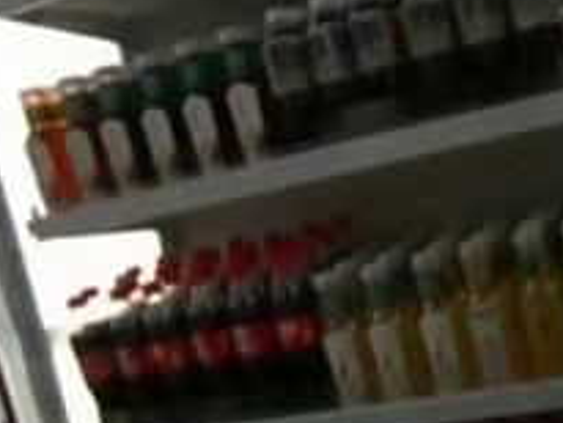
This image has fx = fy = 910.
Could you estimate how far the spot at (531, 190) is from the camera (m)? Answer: 1.45 m
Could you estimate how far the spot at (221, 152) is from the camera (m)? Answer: 1.39 m
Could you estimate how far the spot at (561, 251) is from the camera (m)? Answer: 1.16 m
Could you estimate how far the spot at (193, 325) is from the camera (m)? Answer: 1.40 m
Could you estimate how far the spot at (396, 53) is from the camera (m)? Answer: 1.25 m
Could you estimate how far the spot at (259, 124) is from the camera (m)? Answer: 1.35 m
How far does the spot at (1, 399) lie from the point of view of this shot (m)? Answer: 1.47 m
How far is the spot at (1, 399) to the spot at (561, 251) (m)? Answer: 0.86 m
